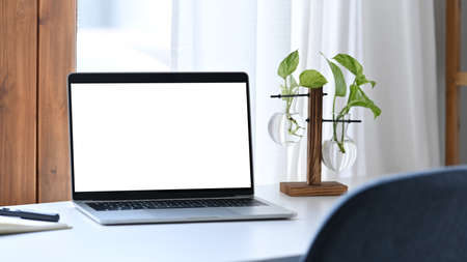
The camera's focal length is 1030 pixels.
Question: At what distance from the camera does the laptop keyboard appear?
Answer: 5.2 ft

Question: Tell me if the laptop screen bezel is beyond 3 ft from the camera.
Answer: yes

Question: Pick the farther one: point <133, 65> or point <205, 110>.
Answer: point <133, 65>

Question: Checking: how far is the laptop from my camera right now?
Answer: 5.4 ft

